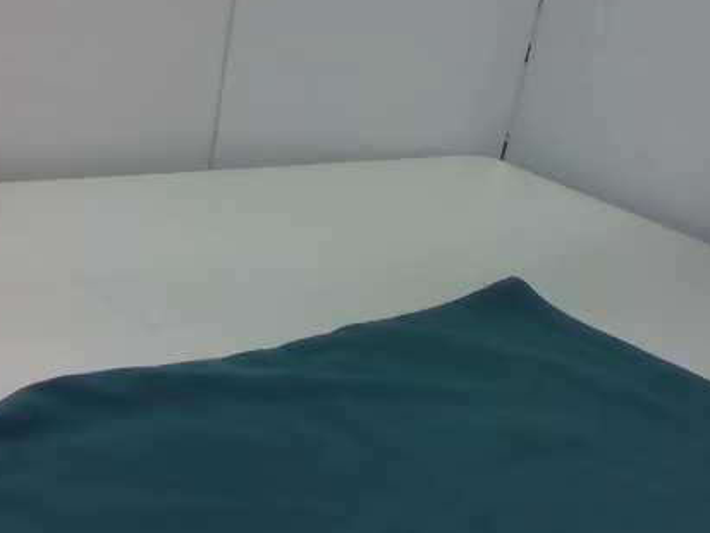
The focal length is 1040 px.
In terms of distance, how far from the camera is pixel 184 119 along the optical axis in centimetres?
91.0

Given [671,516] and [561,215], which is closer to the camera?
[671,516]

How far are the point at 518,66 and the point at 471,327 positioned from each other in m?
0.559

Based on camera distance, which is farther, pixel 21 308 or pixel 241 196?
pixel 241 196

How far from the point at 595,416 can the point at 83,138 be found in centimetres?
48.6

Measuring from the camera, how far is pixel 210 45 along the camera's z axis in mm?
894

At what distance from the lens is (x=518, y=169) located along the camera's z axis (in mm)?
1154

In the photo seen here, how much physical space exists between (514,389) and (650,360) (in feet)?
0.420

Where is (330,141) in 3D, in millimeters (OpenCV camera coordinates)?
(-24, -124, 1031)

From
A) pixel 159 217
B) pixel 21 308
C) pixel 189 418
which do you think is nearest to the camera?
pixel 189 418

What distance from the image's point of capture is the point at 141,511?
1.390ft

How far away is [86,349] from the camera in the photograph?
0.556 meters

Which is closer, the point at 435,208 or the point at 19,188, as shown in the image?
the point at 19,188

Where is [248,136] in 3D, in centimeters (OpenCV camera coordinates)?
(-9.9, -12.1, 96.3)

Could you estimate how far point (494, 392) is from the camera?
58.7 cm

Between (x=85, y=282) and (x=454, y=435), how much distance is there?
0.827 ft

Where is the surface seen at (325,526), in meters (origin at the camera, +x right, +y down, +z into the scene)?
(-0.012, 0.108, 0.438)

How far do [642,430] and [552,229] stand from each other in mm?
388

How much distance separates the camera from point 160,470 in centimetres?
45.4

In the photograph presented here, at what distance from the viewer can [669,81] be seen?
1.022 meters

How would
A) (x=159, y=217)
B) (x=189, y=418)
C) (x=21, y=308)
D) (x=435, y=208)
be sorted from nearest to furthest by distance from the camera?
(x=189, y=418) → (x=21, y=308) → (x=159, y=217) → (x=435, y=208)

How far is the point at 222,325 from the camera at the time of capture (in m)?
0.615

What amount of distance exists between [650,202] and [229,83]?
443 millimetres
